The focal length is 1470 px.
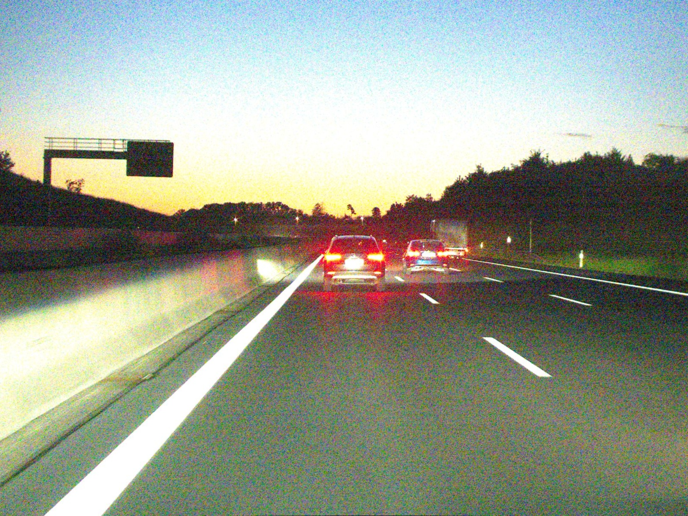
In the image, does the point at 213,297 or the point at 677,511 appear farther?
the point at 213,297

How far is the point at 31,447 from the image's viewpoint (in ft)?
35.4

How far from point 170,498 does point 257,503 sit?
526 mm

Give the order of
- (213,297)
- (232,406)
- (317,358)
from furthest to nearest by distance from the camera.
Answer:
1. (213,297)
2. (317,358)
3. (232,406)

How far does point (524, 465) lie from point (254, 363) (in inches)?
312

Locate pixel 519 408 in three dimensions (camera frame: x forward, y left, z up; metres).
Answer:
(13.27, -1.58, -1.35)

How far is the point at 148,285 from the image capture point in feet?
65.5

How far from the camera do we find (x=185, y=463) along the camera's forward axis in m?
9.88

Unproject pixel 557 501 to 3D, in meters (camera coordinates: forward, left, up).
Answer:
(8.54, -1.24, -1.40)

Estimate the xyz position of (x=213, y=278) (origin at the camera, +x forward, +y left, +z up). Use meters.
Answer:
(29.22, 2.58, -0.40)

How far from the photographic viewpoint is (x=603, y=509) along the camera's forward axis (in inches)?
326

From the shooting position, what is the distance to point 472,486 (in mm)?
9116

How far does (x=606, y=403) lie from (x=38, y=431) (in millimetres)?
5244

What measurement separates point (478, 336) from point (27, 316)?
11.0m

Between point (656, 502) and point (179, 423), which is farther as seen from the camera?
point (179, 423)

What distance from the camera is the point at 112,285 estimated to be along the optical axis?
17.1 m

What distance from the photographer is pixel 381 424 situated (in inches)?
471

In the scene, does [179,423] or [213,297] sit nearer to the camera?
[179,423]

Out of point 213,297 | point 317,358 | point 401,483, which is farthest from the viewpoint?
point 213,297

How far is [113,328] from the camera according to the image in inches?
662

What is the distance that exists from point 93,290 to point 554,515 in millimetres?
8802

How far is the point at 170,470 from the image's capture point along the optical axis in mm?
9531

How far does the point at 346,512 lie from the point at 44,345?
5.73 metres
